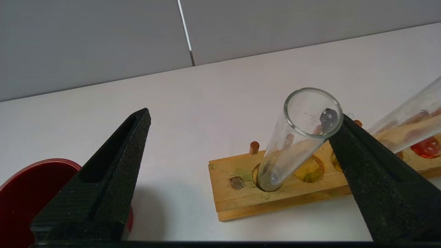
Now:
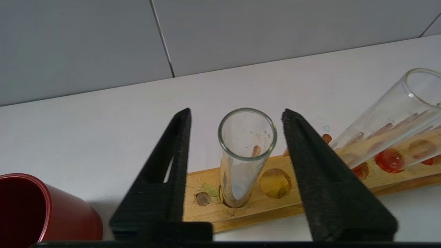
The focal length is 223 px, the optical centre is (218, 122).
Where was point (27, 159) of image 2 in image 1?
[56, 147]
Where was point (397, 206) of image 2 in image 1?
hidden
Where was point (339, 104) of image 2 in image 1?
[363, 91]
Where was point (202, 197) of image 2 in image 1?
[236, 181]
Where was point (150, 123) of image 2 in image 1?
[172, 111]
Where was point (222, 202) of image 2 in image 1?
[256, 186]
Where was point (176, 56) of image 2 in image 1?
[197, 45]
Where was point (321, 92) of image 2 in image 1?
[343, 80]
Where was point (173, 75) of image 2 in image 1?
[193, 64]
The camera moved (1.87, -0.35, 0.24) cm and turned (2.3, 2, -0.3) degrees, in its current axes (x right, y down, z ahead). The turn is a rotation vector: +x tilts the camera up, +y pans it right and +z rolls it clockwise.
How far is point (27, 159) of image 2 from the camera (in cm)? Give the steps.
In image 1: (56, 147)
Lens distortion: small
Without the rotation = (56, 147) rotated by (-2.3, -2, 0.3) degrees = (43, 156)
Shift in x = 43 - 27 = 16 px
Pixels from centre = 43 - 218 = -175 px
Depth = (focal length × move right - pixels from centre × move ahead) / shift = (223 × 1.87 - (-175) × 0.24) / 16 = (417.01 - (-42)) / 16 = 459.01 / 16 = 28.7 cm
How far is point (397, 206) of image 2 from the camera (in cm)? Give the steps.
In image 1: hidden, so can't triangulate
Estimated depth ≈ 23.3 cm
